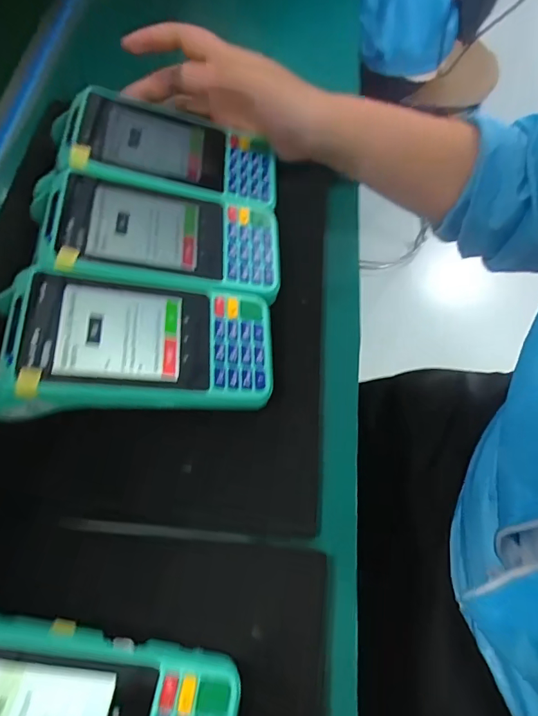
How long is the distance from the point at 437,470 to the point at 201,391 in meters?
0.305

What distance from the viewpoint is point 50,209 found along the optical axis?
264 millimetres

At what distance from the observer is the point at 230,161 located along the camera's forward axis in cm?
32.6

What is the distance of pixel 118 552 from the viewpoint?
0.244 m

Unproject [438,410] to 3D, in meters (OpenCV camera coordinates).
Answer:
(0.178, 0.055, 0.453)

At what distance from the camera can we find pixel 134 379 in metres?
0.240

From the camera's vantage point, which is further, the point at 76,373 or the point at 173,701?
the point at 76,373

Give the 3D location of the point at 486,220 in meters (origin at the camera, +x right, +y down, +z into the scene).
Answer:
(0.177, -0.112, 0.351)

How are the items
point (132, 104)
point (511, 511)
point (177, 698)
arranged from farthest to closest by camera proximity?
1. point (132, 104)
2. point (511, 511)
3. point (177, 698)

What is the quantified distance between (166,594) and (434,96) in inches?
41.07

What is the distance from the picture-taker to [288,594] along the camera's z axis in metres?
0.236

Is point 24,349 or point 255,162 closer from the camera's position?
point 24,349

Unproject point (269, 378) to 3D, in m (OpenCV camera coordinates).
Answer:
(0.001, 0.012, 0.264)

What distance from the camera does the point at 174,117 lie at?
32.8 centimetres

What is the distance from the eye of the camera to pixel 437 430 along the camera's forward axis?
448 millimetres

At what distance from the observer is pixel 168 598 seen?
233 mm

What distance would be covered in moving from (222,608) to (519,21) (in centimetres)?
115.8

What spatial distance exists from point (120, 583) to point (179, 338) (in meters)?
0.139

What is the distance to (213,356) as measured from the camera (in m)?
0.261

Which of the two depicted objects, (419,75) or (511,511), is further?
(419,75)

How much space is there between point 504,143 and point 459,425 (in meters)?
0.260

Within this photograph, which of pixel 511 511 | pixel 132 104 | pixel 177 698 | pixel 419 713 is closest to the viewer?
pixel 177 698

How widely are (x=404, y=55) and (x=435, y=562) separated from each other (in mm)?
826
